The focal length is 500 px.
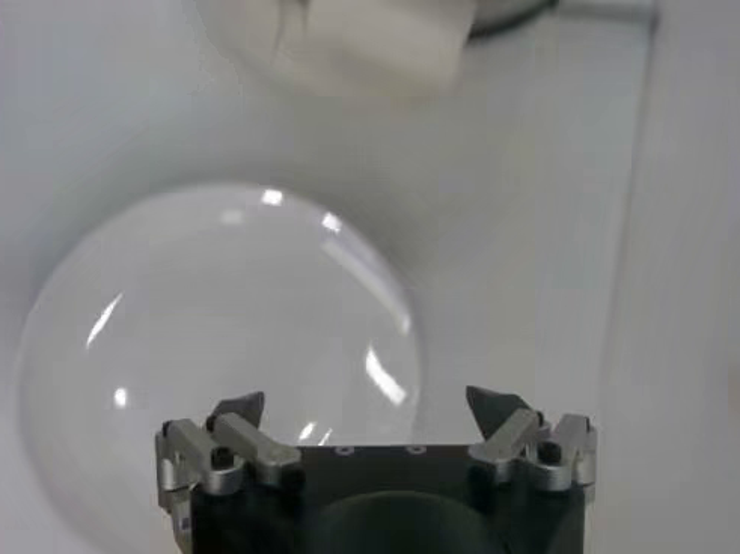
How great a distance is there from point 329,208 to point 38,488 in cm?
31.3

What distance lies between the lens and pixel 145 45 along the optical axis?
38.5 cm

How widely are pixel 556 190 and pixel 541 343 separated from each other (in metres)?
0.155

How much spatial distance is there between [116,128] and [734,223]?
52.0 centimetres

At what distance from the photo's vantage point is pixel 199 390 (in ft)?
1.305

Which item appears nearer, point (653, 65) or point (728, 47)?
point (728, 47)

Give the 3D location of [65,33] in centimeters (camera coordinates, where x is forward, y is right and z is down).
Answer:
(36.7, -23.2, -18.5)

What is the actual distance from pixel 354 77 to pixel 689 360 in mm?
389

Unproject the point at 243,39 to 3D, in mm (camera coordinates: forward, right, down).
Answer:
(408, -105, -196)

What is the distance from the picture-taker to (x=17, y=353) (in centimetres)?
33.9

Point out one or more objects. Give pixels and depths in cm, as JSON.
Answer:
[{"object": "plate", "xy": [223, 333], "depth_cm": 40.3}]

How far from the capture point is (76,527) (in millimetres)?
363

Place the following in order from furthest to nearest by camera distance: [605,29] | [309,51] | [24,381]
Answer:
[605,29] → [24,381] → [309,51]

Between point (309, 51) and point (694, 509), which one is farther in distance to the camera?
point (694, 509)

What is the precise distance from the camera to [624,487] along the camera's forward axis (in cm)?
50.0

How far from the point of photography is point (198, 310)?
395 millimetres

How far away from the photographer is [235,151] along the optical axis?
0.408 meters

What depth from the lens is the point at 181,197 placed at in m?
0.372
